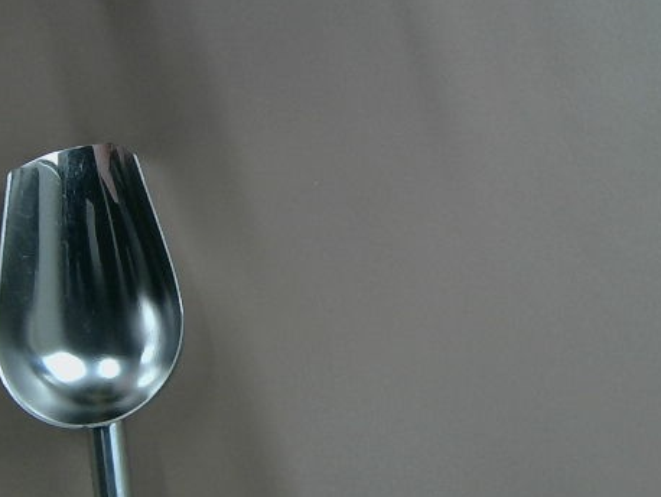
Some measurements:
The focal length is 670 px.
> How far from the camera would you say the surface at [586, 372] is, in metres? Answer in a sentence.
The surface at [586, 372] appears at a camera distance of 0.37 m.
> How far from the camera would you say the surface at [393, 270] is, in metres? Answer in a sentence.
The surface at [393, 270] appears at a camera distance of 0.37 m.
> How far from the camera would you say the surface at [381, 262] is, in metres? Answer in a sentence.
The surface at [381, 262] appears at a camera distance of 0.37 m.
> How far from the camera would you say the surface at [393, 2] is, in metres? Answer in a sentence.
The surface at [393, 2] appears at a camera distance of 0.36 m.
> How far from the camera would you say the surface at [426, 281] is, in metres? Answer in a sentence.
The surface at [426, 281] appears at a camera distance of 0.37 m.
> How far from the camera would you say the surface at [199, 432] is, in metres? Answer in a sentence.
The surface at [199, 432] appears at a camera distance of 0.38 m.
